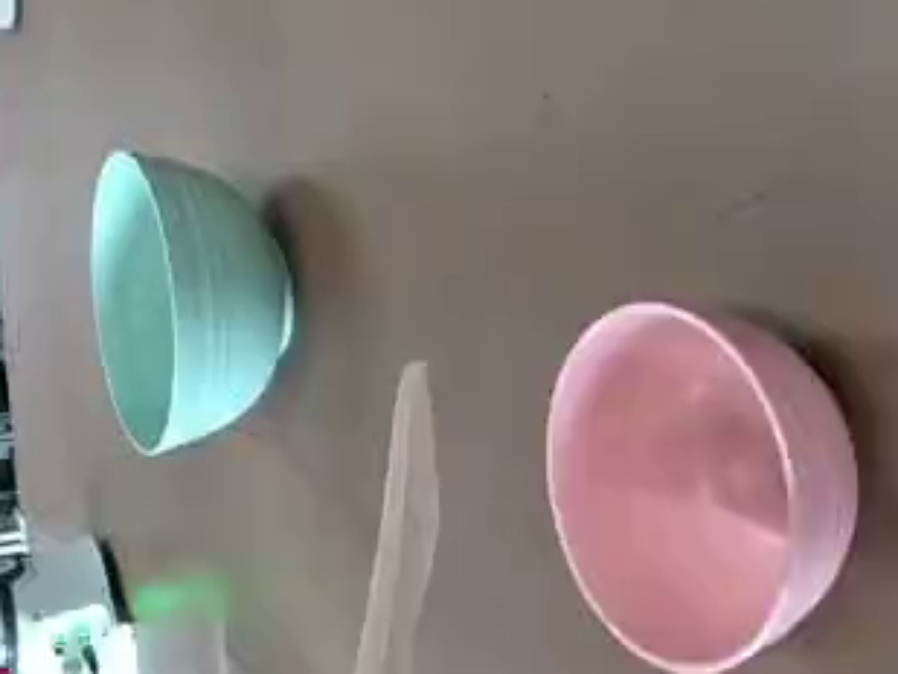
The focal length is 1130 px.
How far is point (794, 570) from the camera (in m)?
0.317
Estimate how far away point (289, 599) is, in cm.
82.7
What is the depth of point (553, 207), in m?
0.487
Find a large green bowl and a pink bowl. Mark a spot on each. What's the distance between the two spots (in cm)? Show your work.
Large green bowl: pixel (190, 280), depth ~ 65.7 cm
Pink bowl: pixel (701, 448), depth ~ 40.5 cm
Difference across the image ~ 25.7 cm
Depth difference = 65.7 - 40.5 = 25.2 cm
Total distance = sqrt(difference across the image**2 + depth difference**2) = sqrt(25.7**2 + 25.2**2) = 36.0 cm
